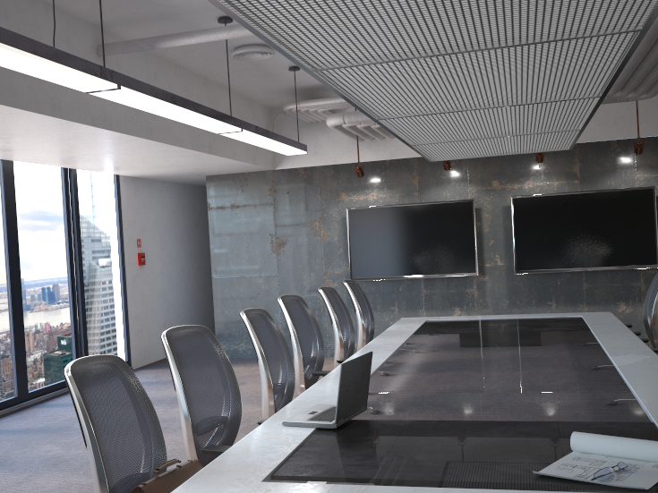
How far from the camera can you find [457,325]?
6987 mm

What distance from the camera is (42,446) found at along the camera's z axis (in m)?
6.36

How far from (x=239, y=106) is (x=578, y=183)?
13.7 feet

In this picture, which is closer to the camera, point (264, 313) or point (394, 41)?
point (394, 41)

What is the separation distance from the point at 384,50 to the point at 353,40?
0.79 feet

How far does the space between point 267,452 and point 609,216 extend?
7.52 m

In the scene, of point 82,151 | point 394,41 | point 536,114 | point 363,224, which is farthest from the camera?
point 363,224

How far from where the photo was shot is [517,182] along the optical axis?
9945 millimetres

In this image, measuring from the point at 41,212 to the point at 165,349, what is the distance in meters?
5.51

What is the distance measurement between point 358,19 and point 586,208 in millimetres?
7497

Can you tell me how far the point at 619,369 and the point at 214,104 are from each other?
5.49 meters

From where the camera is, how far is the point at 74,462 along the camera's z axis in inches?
230

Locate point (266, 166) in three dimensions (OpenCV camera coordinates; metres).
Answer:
(-0.82, -1.04, 10.31)

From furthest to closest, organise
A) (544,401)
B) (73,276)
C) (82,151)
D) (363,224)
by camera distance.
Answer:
(363,224) → (73,276) → (82,151) → (544,401)

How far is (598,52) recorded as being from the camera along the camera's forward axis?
360cm

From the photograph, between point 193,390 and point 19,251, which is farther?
point 19,251

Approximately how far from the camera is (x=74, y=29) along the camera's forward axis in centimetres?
587

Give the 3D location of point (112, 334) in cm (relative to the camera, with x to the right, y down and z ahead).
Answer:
(-274, 111, 989)

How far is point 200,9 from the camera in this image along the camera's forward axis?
19.6ft

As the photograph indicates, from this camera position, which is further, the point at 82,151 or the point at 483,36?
the point at 82,151

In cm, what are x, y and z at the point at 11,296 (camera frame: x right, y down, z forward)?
(-328, 52, 800)

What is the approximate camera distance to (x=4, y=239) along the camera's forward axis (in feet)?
26.2

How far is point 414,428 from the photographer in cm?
335
